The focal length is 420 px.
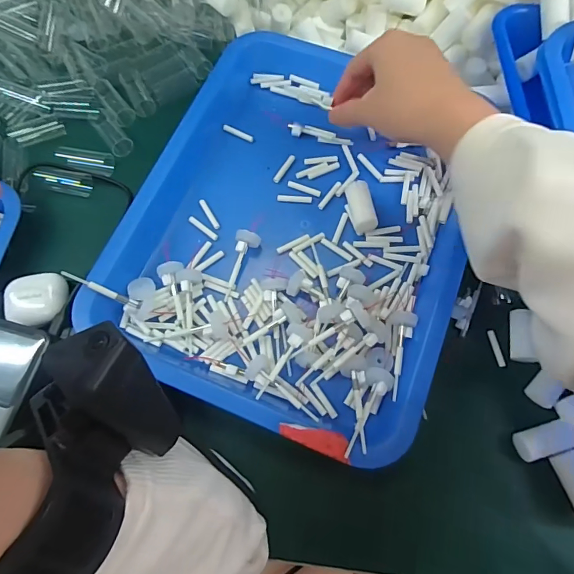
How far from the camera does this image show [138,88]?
440 mm

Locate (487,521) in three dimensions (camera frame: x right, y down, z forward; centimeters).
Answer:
(15.5, 18.1, 32.7)

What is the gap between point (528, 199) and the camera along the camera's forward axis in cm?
21.2

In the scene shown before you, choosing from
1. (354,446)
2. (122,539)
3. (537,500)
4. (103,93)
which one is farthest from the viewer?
(103,93)

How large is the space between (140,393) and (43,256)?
276 mm

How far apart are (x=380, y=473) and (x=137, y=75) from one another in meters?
0.452

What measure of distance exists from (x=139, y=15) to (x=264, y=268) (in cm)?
30.8

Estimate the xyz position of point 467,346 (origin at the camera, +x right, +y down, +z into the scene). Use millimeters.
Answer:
(153, 51, 359)

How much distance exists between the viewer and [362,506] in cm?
34.8

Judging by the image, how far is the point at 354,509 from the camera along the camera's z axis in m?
0.348

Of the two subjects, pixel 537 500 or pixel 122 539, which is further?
pixel 537 500

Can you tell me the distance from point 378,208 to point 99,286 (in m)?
0.238

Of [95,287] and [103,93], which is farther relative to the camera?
[103,93]

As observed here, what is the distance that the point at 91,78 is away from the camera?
16.89 inches

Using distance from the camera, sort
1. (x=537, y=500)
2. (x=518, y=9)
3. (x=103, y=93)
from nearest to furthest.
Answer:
(x=537, y=500) < (x=518, y=9) < (x=103, y=93)

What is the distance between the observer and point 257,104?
408 mm

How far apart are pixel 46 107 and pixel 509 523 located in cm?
55.9

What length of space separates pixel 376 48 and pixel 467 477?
0.333 metres

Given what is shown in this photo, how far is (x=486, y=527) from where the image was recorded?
32.7 centimetres

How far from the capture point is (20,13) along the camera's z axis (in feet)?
1.434

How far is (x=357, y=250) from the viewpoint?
0.358m

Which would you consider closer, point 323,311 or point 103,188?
point 323,311

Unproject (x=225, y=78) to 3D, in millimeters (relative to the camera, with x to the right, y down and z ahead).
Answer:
(-59, -200, 406)
